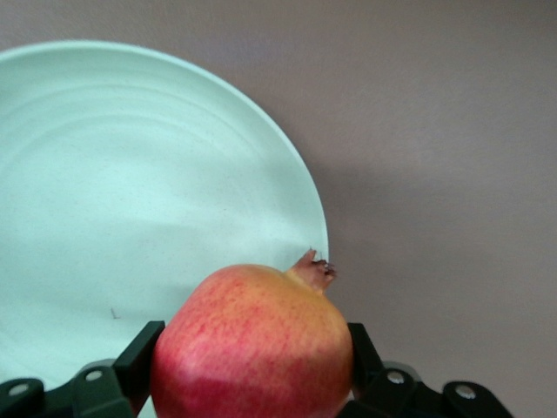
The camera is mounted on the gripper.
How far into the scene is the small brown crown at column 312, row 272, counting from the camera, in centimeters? Depth: 14.9 centimeters.
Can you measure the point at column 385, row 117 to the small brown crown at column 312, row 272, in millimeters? The distance is about 107 millimeters.
